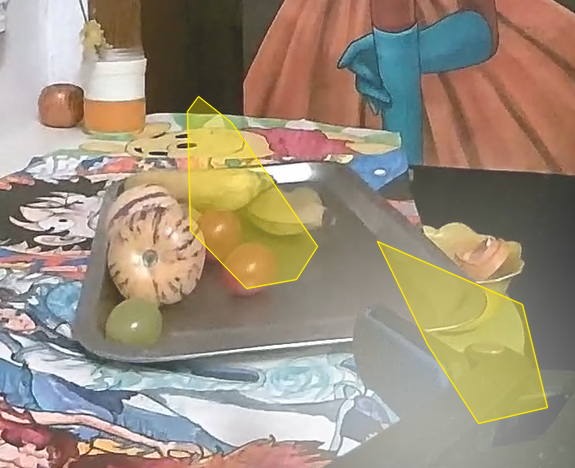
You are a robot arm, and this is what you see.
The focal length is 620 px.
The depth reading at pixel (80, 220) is 0.446 m.
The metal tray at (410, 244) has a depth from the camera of 0.380 m.
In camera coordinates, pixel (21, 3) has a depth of 0.719 m.
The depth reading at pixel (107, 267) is 0.341 m.
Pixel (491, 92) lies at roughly 0.945 m from the camera.
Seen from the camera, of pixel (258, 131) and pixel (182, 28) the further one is pixel (182, 28).
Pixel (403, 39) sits 0.938 m from the camera.
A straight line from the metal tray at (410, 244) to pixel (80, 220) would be 0.239 m long.
